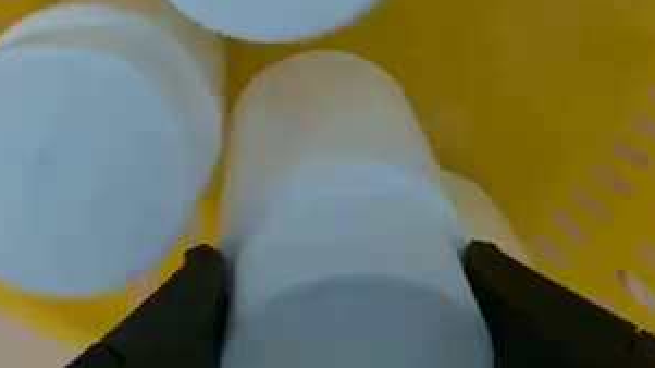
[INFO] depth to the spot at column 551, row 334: 0.077 metres
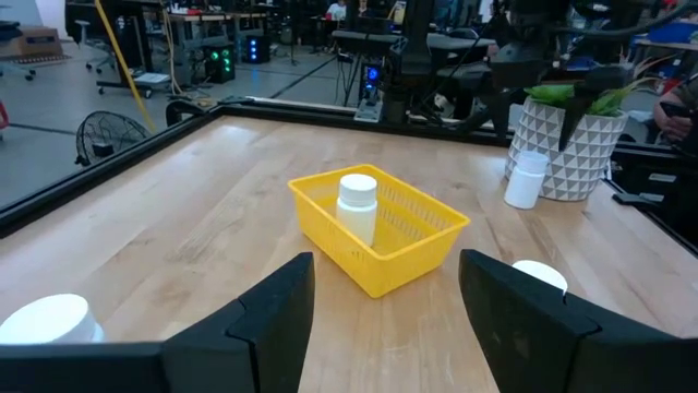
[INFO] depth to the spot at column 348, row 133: 0.750 metres
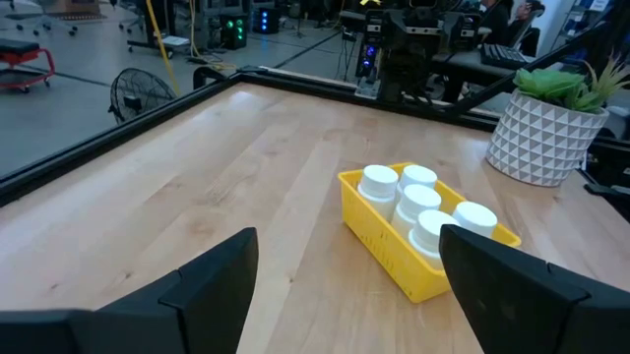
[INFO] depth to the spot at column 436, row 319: 0.284 metres
